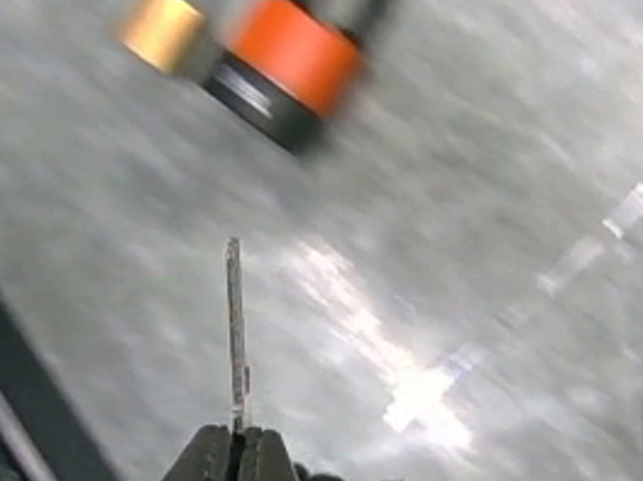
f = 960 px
[request] is the camera less than 70 centimetres away from pixel 495,57
Return a boolean.
[reply] True
[request] camera distance: pixel 169,13 less than pixel 570,233? Return a boolean.
[reply] False
[request] the depth at pixel 543,10? Report lengths in cm.
[reply] Roughly 31.9 centimetres.
[request] What's the additional depth of pixel 257,6 compared with pixel 556,350? Report lengths in cm.
[reply] Roughly 5.9 centimetres.
[request] Pixel 323,316 is how far from the camera? Report lengths in cm.
[reply] Roughly 33.8 centimetres.
[request] Could you tell me how far apart pixel 543,10 and pixel 169,13 really are? Report lengths in cm.
[reply] Roughly 13.6 centimetres.
[request] How distant is pixel 257,6 from pixel 323,316? Report lengths in cm.
[reply] Roughly 11.8 centimetres.
